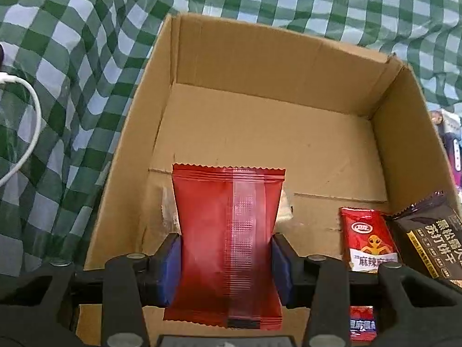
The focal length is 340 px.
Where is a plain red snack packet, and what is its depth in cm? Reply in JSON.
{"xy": [226, 207], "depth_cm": 14.8}
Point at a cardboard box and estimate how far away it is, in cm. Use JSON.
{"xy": [226, 92], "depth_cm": 40.7}
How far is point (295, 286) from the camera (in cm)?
9.5
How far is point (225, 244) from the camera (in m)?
0.143
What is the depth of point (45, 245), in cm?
27.9
